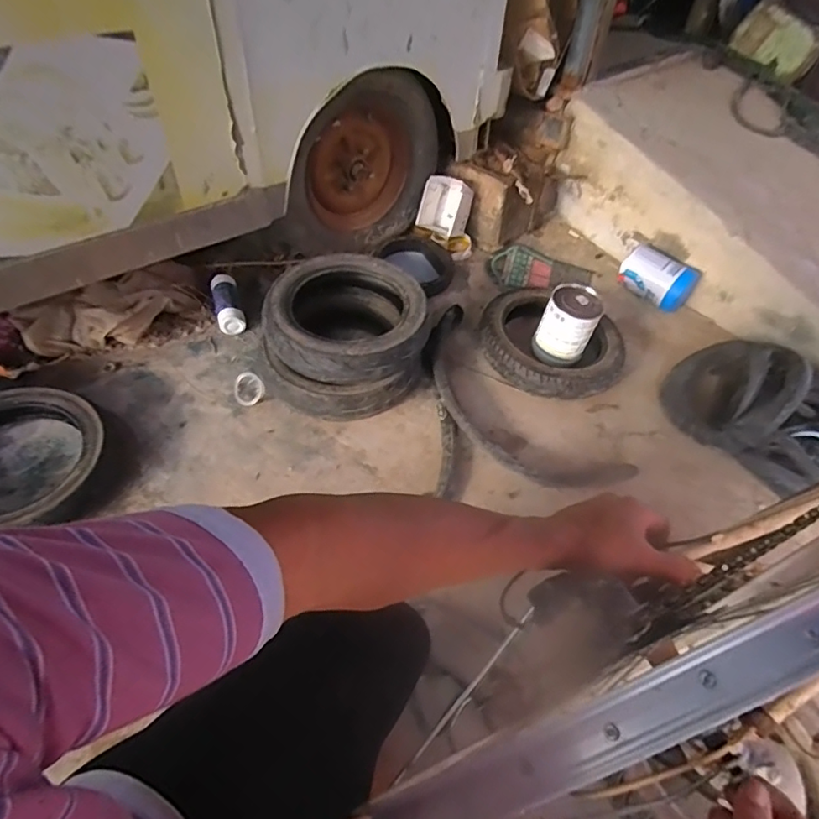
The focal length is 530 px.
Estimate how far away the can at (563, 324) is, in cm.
132.7
